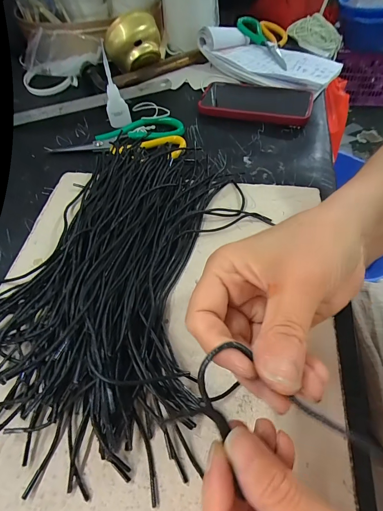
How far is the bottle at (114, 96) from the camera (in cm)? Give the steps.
Edge pixels: (101, 40), (125, 126)
Real size ≈ 12.2 cm
Size in the image = √((125 - 101)² + (126 - 40)²) = 89 px
Focal length ≈ 300 px
Depth = focal length · real size / size in the image = 300 · 12.2 / 89 = 41.1 cm
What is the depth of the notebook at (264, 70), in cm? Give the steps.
Edge pixels: (198, 32), (336, 78)
Real size ≈ 24.3 cm
Size in the image = √((336 - 198)² + (78 - 32)²) = 145 px
Depth = focal length · real size / size in the image = 300 · 24.3 / 145 = 50.3 cm
